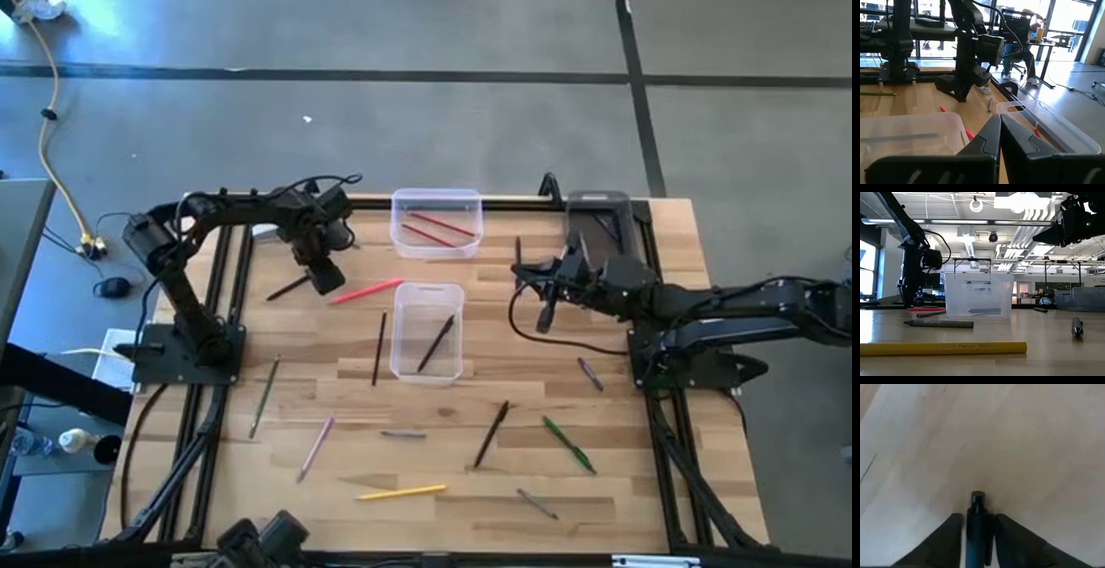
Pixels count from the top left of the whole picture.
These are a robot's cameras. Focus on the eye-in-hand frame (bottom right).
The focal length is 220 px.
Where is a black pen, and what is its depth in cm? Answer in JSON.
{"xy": [975, 531], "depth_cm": 10.7}
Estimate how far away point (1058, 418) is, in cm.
9.6
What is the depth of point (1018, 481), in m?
0.109
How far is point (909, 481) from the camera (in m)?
0.110
